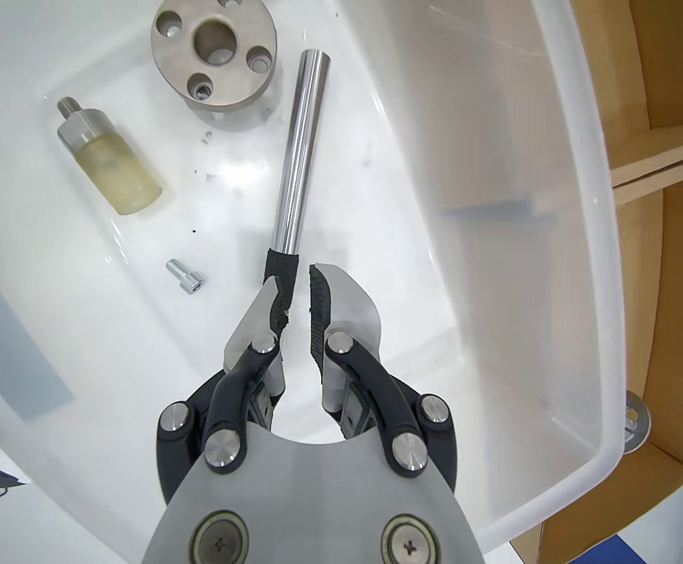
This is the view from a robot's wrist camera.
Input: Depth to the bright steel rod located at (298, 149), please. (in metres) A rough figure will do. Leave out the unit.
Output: 0.14
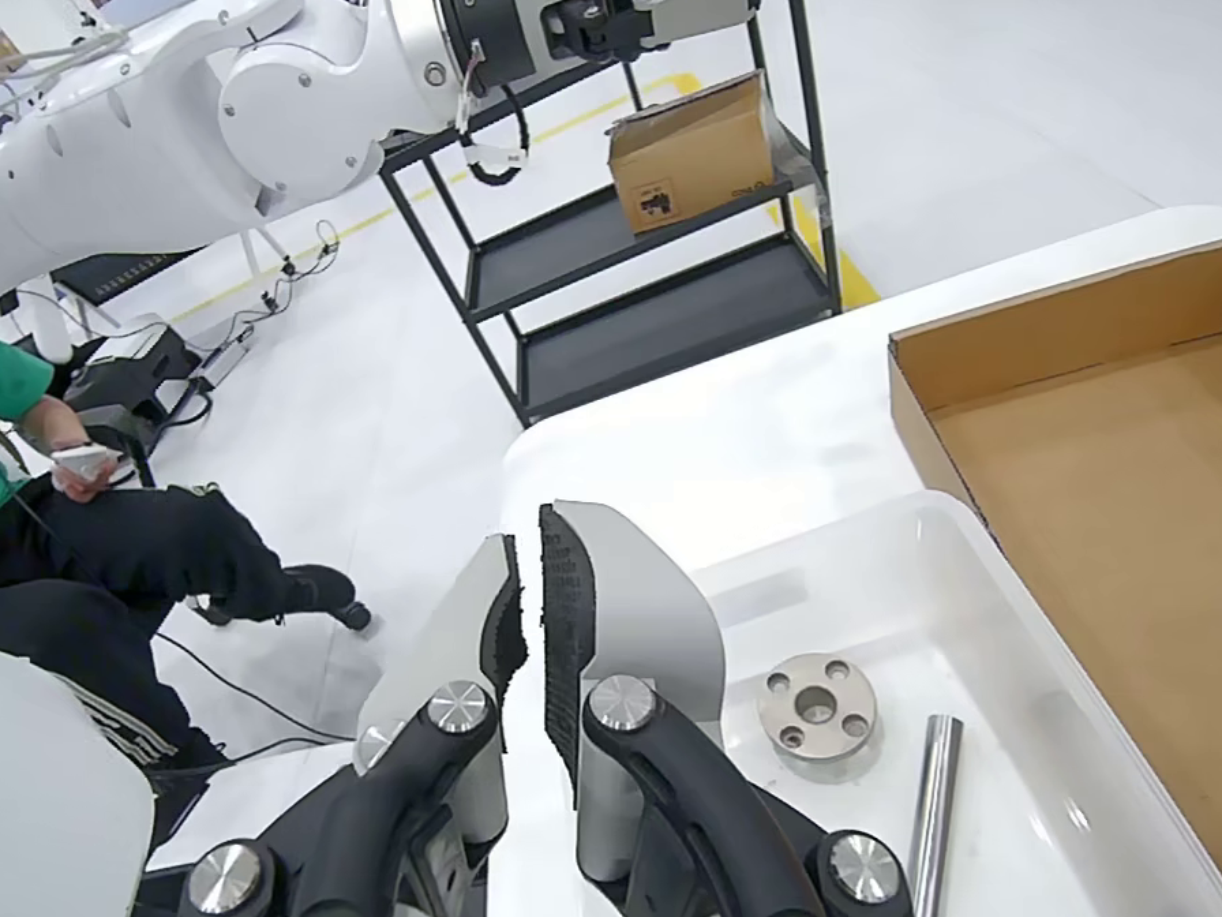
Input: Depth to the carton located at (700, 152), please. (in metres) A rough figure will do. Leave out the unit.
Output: 1.15
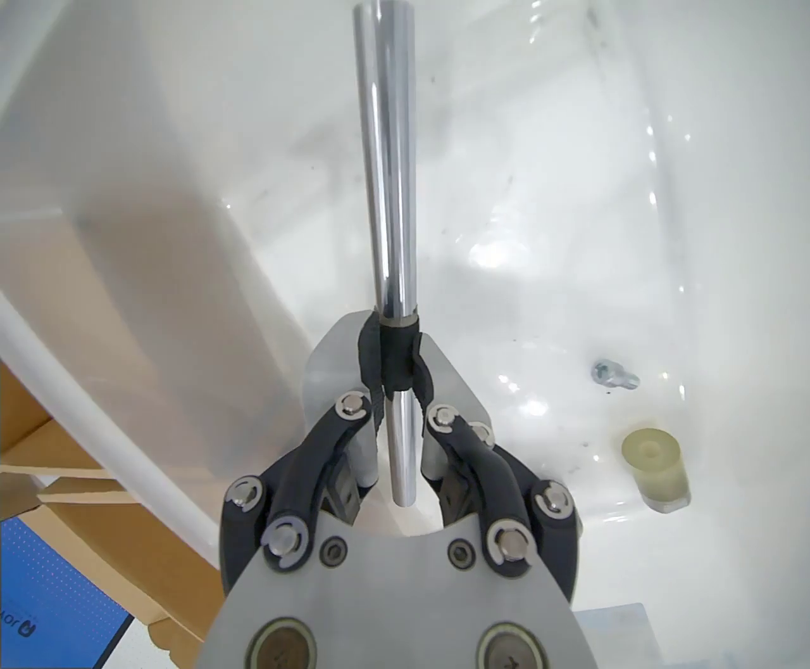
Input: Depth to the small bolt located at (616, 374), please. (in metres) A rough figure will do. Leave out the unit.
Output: 0.14
